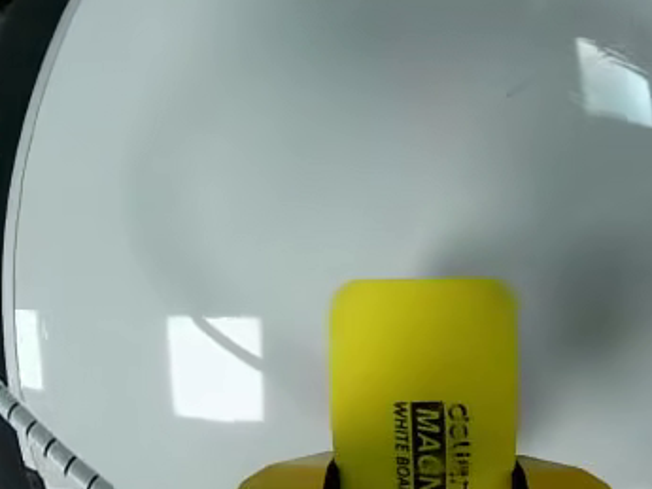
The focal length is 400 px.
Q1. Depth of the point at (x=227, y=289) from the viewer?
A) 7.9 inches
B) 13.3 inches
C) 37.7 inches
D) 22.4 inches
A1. A

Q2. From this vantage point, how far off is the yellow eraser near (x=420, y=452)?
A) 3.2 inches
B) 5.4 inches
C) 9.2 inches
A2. A

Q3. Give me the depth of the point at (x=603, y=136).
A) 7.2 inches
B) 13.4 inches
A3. A

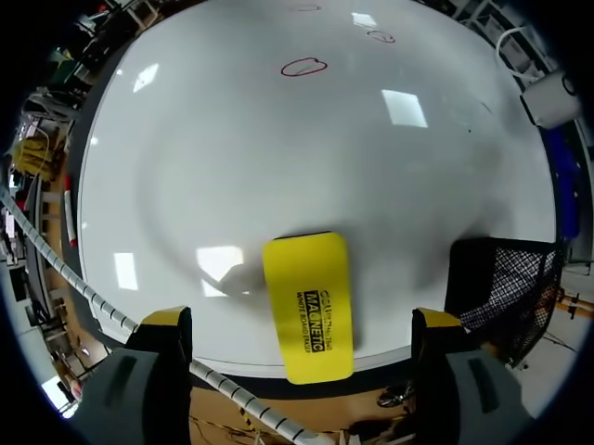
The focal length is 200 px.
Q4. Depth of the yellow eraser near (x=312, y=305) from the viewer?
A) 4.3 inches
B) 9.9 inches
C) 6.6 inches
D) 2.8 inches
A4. A

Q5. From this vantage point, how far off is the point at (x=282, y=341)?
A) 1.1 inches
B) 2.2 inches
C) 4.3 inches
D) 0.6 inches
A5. C

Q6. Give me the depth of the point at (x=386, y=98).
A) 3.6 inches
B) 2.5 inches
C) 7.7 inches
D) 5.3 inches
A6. D

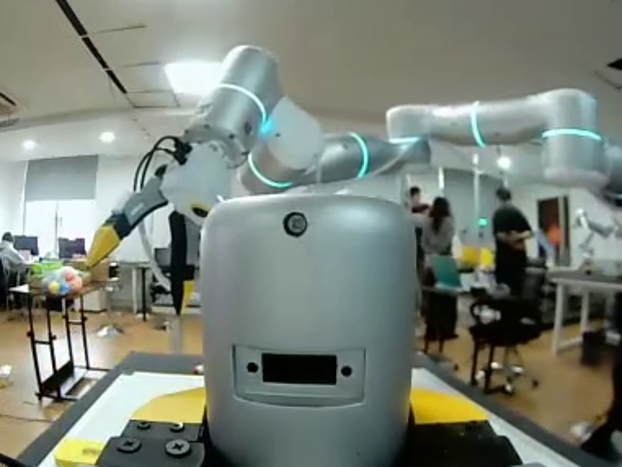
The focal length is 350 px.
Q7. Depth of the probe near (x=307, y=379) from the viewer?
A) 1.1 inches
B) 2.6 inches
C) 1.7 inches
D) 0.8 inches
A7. B

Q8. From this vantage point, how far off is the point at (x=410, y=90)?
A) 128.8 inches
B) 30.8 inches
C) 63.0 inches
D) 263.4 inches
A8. A

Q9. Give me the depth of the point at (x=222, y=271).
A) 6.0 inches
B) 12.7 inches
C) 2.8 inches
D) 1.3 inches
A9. C

